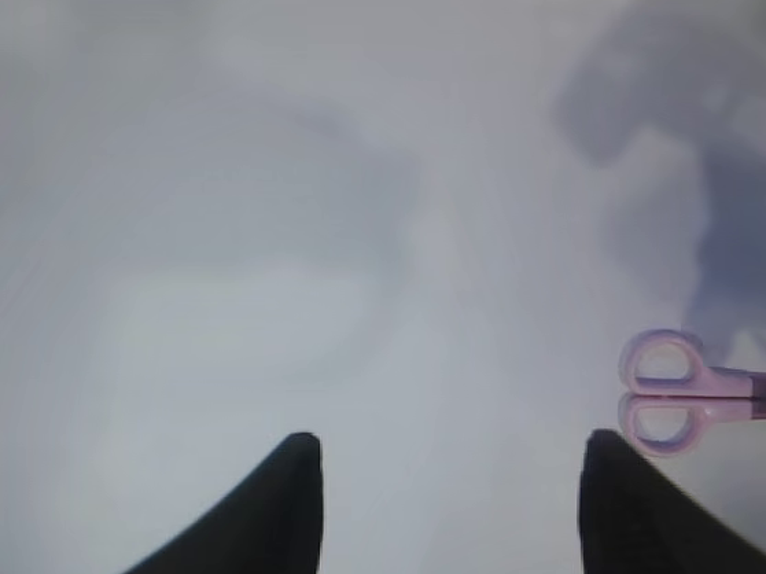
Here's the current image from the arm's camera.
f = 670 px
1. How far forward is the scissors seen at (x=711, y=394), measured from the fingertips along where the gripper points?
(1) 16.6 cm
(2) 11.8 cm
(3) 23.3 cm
1
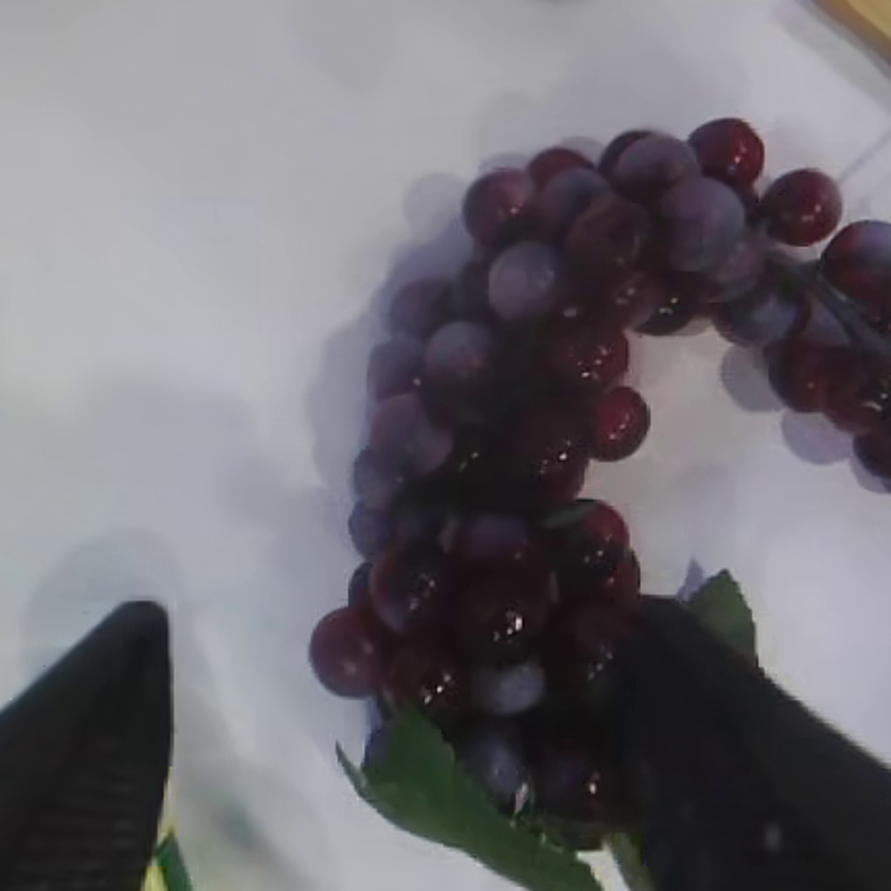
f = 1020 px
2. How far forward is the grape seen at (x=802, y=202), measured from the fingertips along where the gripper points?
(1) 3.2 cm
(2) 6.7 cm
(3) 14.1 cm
3
